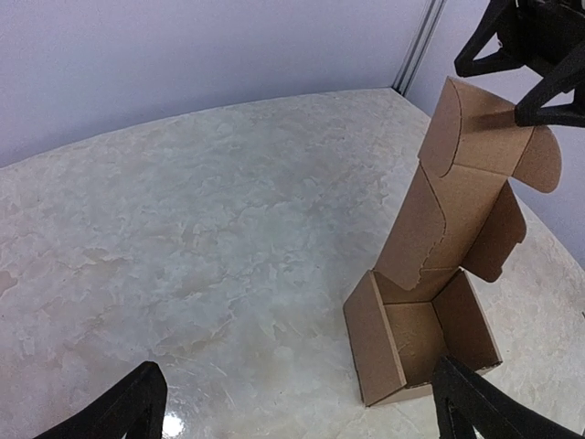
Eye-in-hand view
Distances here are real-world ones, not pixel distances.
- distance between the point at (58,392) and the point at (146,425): 194 millimeters
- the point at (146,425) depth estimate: 79 millimeters
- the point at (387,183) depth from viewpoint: 443 millimeters
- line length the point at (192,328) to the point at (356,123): 431 millimeters
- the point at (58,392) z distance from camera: 186 millimeters
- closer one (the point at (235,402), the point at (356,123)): The point at (235,402)
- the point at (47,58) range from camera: 278 millimeters
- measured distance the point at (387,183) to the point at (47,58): 486 millimeters
